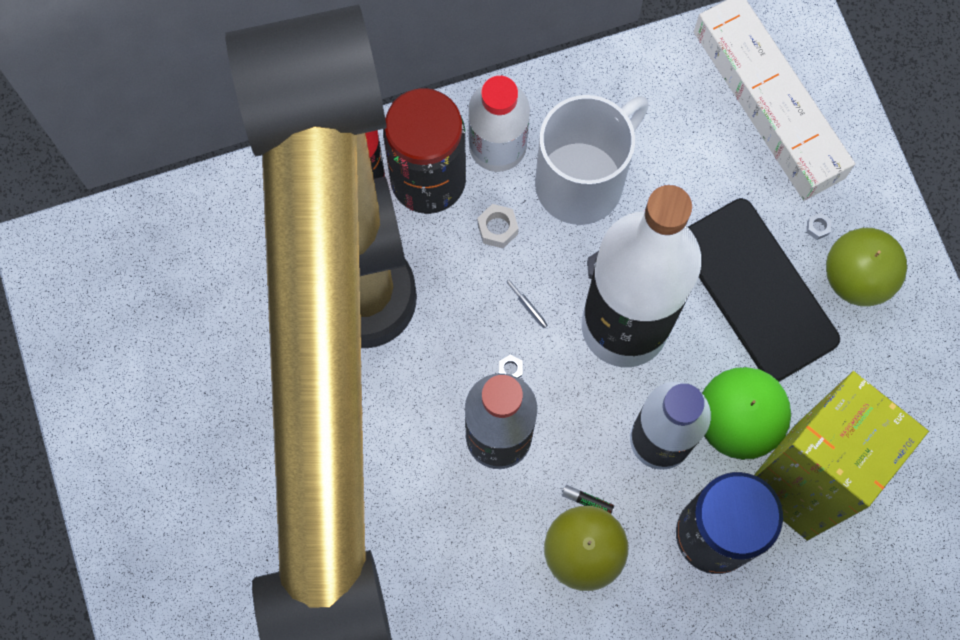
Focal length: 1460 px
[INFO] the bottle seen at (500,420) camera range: 3.6ft
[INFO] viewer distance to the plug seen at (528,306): 4.1ft
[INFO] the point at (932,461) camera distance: 4.0ft
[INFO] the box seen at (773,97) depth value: 4.2ft
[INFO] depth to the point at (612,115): 4.0ft
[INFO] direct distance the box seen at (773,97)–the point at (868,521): 1.2ft
